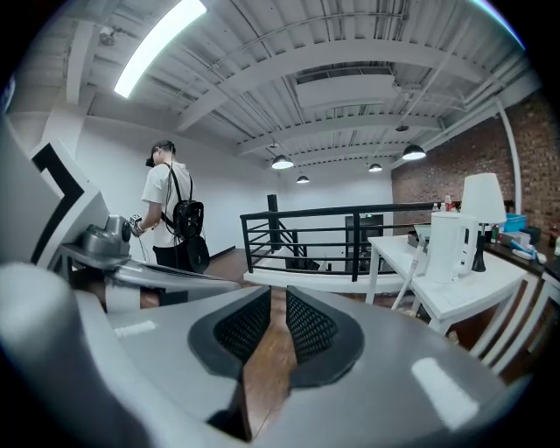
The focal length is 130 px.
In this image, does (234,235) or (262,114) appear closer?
(262,114)

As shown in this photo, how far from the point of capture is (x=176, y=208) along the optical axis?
2.921 ft

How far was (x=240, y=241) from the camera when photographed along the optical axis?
12.128 ft

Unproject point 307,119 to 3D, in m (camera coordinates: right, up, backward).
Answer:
(0.708, 2.390, -2.616)

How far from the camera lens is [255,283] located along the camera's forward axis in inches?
71.59

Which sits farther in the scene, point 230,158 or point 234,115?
point 230,158

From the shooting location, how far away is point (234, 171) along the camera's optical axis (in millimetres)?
3469

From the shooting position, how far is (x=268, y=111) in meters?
2.27

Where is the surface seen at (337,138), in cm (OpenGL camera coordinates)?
(189.2, 260.6, -357.0)

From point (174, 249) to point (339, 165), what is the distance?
6.59m

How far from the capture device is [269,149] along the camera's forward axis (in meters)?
4.09

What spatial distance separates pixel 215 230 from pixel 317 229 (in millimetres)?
2369

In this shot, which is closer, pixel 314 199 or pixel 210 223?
pixel 210 223

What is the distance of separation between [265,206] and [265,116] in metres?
3.20

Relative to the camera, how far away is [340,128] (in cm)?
248.5

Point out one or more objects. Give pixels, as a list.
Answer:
- handle (409,281)

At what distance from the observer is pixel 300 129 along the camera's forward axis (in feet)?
9.28

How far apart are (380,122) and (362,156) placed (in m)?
3.31
